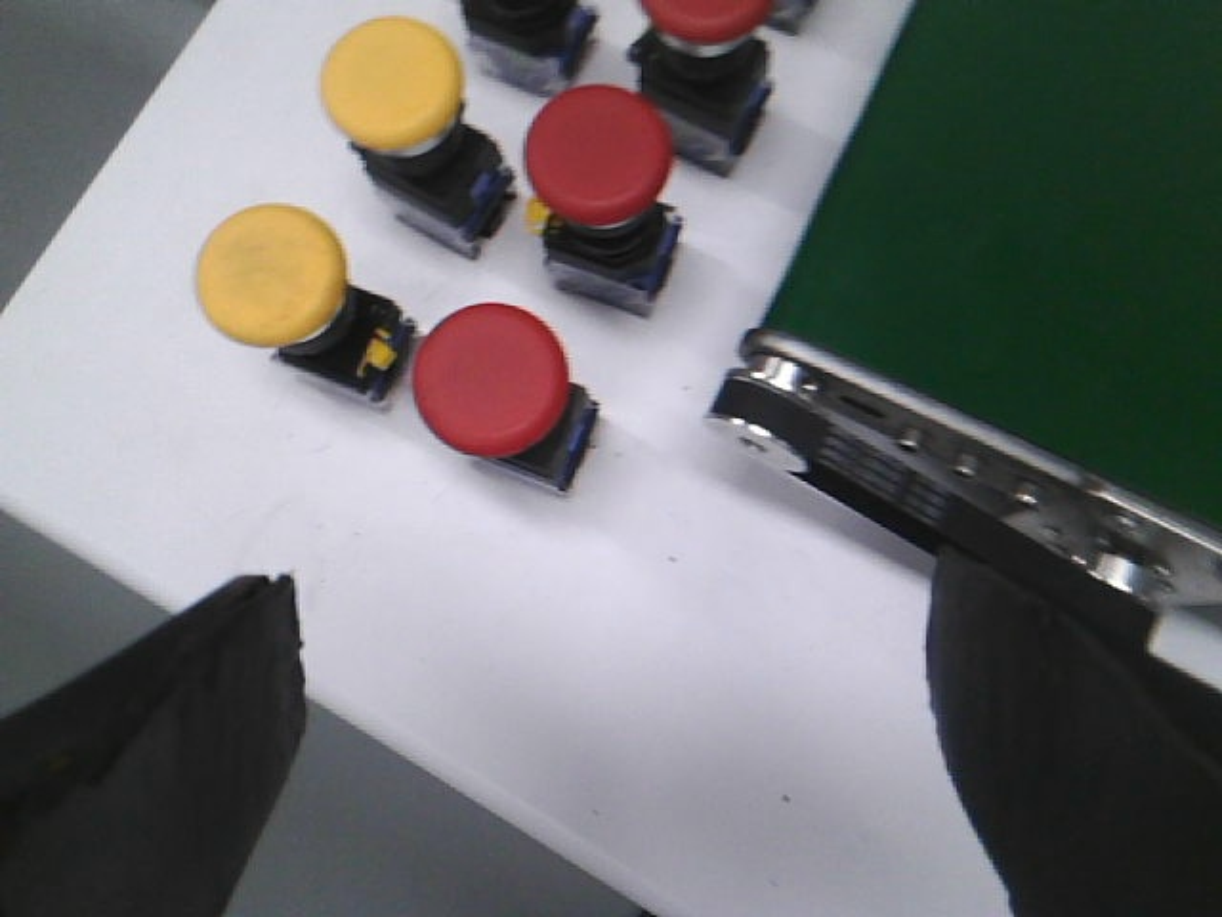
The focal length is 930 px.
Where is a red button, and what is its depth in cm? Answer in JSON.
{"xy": [489, 377], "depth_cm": 22.4}
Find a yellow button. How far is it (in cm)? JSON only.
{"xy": [392, 75], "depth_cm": 24.4}
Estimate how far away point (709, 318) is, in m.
0.303
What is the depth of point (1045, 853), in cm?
8.2
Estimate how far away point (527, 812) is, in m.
0.269
